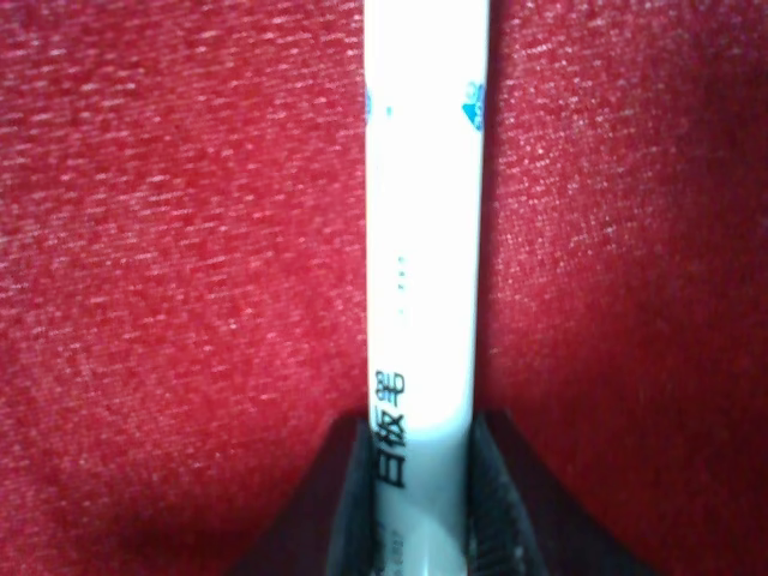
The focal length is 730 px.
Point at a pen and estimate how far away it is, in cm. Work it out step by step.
Position in the image: (426, 240)
Endpoints: (367, 288), (477, 288)
Span in the image = 477 - 367 = 110 px
True span: about 1.5 cm
Distance = focal length * true span / span in the image = 730 * 1.5 / 110 = 10.0 cm
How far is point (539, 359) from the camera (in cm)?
11.2
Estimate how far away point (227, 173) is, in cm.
10.8
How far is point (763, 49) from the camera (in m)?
0.106
